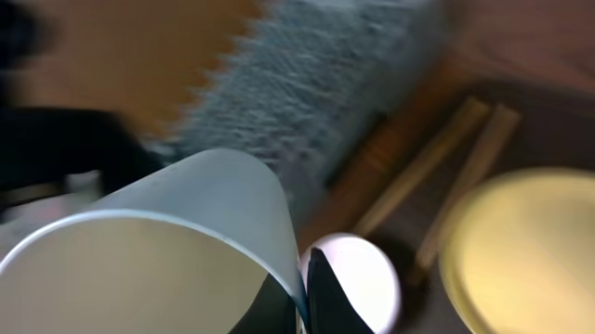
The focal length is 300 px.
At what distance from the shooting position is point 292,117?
0.567 meters

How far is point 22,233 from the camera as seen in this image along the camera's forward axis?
0.175m

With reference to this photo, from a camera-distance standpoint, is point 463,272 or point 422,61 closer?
point 463,272

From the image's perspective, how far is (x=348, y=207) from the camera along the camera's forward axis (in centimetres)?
44.7

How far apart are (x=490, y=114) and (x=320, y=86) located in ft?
0.907

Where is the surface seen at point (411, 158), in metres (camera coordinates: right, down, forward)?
(0.163, -0.011, 0.421)

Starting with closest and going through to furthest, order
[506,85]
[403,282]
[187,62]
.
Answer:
1. [403,282]
2. [506,85]
3. [187,62]

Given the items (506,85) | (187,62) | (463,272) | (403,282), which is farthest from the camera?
(187,62)

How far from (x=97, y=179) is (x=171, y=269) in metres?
0.131

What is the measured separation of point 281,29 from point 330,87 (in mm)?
292

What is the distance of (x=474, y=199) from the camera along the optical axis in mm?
346

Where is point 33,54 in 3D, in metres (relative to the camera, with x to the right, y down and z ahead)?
(-0.149, -0.064, 0.170)

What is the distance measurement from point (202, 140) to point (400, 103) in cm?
47.8

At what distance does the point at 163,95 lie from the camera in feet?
2.618

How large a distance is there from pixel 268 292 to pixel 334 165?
1.248 feet

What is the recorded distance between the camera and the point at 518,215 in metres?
0.308

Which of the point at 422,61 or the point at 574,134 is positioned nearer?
the point at 574,134

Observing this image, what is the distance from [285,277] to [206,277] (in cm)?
6.9

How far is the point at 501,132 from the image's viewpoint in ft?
1.198

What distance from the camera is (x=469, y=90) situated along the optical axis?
1.380 feet

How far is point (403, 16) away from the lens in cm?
50.2

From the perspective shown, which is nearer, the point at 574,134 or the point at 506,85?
the point at 574,134

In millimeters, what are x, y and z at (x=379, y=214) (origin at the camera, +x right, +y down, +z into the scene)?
(115, 67, 409)
